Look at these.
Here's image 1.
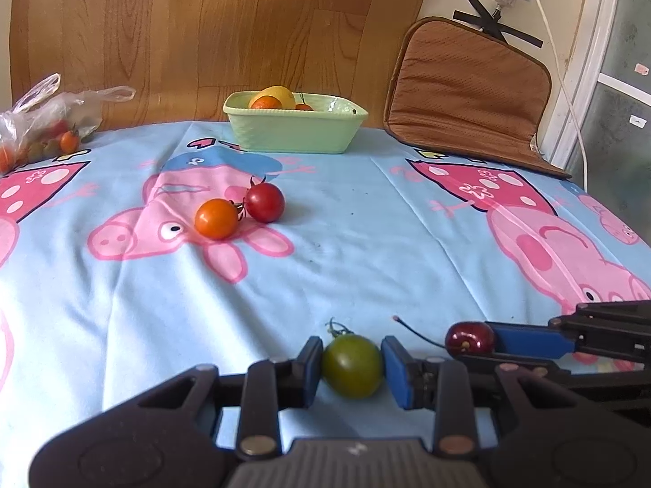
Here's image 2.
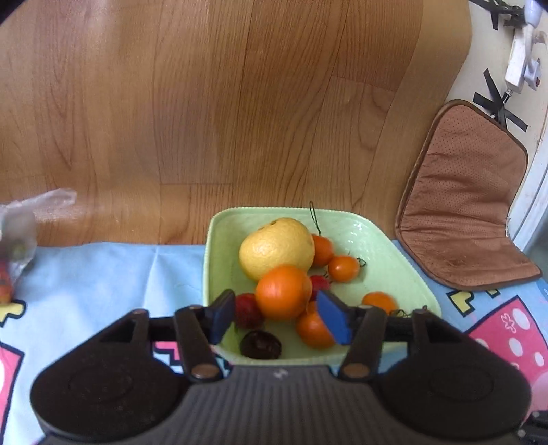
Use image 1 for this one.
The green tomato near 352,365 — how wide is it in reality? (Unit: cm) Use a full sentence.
The physical width of the green tomato near 352,365 comes out to 2.9 centimetres.
